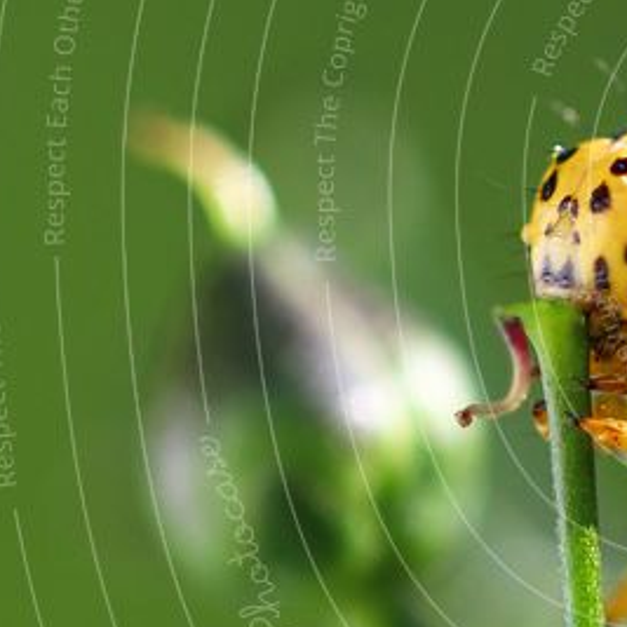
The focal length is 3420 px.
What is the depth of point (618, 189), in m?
0.083
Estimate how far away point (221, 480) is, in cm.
8.4
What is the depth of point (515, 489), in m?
0.101
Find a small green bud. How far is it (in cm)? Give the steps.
Location: (299, 412)
Endpoints: (200, 130), (365, 590)
Size in pixels = sqrt((365 - 200)^2 + (590 - 130)^2) = 489 px
Actual size: about 1.2 cm
Distance = focal length * actual size / size in pixels = 3420 * 1.2 / 489 = 8.4 cm
